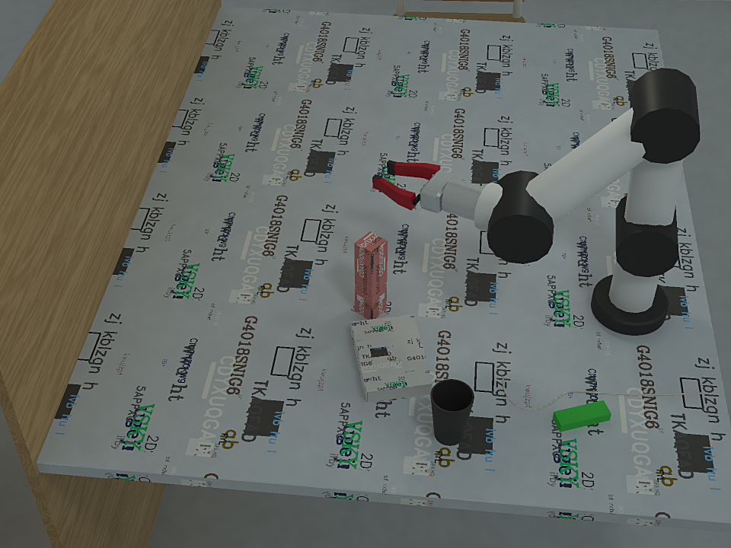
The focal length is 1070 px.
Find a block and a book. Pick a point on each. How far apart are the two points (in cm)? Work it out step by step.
Block: at (582, 415), depth ≈ 185.2 cm
Book: at (391, 358), depth ≈ 193.1 cm
Gap across the image ≈ 34.3 cm
Depth gap = 193.1 - 185.2 = 7.9 cm
Total distance = sqrt(gap across the image^2 + depth gap^2) = sqrt(34.3^2 + 7.9^2) = 35.2 cm
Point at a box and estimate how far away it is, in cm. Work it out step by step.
Position in the image: (371, 275)
Edge pixels: (355, 275), (386, 275)
Apparent size = 386 - 355 = 31 px
True size ≈ 5.8 cm
Distance = focal length * true size / apparent size = 1070 * 5.8 / 31 = 200.2 cm
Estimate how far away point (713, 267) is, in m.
3.286
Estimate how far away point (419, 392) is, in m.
1.901
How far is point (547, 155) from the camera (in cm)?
242.8
